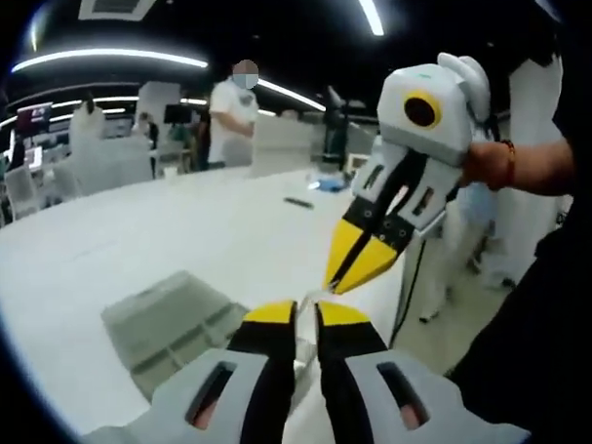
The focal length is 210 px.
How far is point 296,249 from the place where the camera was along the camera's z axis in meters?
0.46

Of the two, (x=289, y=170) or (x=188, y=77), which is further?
(x=188, y=77)

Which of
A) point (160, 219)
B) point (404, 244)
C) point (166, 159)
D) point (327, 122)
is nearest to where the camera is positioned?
point (404, 244)

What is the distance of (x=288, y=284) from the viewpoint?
13.60 inches

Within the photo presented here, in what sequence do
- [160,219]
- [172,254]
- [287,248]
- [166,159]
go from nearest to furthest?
1. [172,254]
2. [287,248]
3. [160,219]
4. [166,159]

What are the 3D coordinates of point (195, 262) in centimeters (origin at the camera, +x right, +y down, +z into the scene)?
(-19.5, 7.9, 36.5)

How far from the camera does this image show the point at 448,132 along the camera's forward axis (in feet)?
0.33

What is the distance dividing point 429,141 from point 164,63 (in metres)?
4.94

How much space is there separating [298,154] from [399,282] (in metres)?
1.32

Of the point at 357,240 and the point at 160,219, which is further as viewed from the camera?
the point at 160,219

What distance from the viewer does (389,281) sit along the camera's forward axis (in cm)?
37.1

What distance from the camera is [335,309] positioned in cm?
9.8

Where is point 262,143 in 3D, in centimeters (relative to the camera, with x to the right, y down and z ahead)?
(-19.5, -45.0, 113.4)

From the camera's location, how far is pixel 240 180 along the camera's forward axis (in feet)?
3.55

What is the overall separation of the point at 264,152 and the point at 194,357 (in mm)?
1144

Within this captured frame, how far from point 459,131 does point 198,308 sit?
332mm

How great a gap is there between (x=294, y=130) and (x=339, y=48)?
9.499 ft

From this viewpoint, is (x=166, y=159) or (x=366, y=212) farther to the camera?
(x=166, y=159)

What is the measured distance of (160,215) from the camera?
53.7 centimetres

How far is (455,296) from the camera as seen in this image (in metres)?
1.44

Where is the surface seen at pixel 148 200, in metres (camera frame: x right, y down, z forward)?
(-0.563, -0.074, 0.642)

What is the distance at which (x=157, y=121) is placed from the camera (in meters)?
3.31

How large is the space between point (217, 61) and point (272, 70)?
4.187ft
